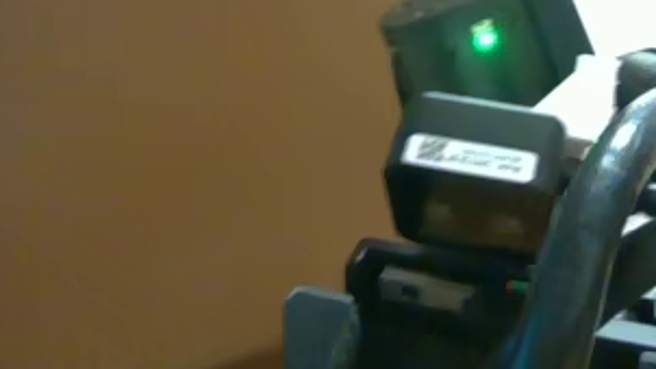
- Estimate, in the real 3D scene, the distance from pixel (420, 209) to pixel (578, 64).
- Roughly 12.2 centimeters
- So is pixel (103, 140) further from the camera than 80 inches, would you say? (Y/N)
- N
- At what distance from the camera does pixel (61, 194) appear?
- Roughly 91.2 centimeters
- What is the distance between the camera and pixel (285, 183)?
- Roughly 91.1 centimeters
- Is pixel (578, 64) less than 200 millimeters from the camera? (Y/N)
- N
